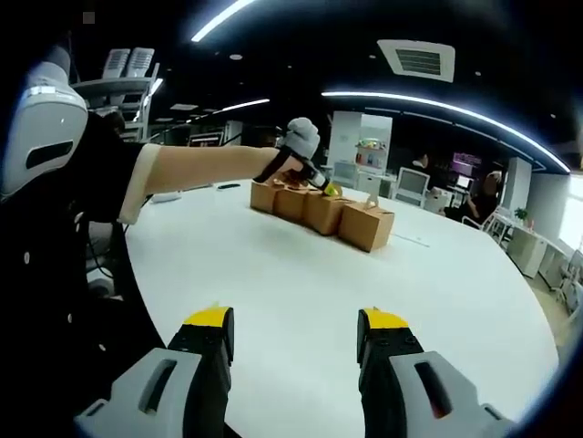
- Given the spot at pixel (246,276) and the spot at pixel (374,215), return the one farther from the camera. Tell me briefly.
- My answer is the spot at pixel (374,215).
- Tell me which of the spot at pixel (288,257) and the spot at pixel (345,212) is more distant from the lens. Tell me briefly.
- Farther: the spot at pixel (345,212)
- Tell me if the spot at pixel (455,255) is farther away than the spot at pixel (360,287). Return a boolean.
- True
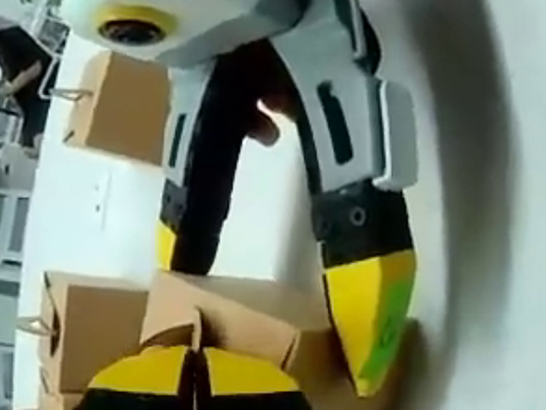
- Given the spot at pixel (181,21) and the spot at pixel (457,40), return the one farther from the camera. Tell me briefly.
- My answer is the spot at pixel (457,40).
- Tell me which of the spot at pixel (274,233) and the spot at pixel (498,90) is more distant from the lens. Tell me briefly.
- Farther: the spot at pixel (274,233)
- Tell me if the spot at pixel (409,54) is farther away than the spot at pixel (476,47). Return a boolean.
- True
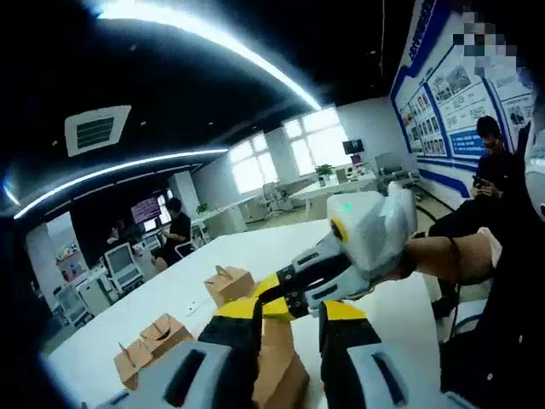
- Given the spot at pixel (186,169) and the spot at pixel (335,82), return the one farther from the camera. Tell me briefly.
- My answer is the spot at pixel (186,169).
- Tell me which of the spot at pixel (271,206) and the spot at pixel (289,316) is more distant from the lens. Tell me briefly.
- Farther: the spot at pixel (271,206)
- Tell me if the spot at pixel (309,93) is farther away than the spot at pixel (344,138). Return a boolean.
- False
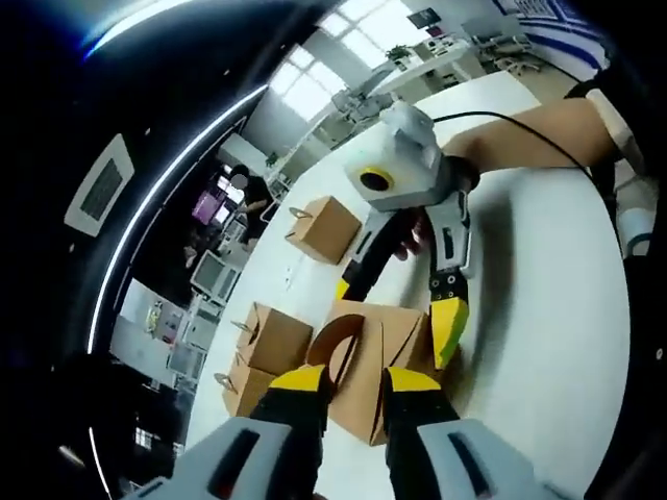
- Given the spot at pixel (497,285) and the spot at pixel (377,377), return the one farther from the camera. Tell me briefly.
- My answer is the spot at pixel (497,285).
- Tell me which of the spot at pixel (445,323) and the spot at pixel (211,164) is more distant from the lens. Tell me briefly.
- Farther: the spot at pixel (211,164)
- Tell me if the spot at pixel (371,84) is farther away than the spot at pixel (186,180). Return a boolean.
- False
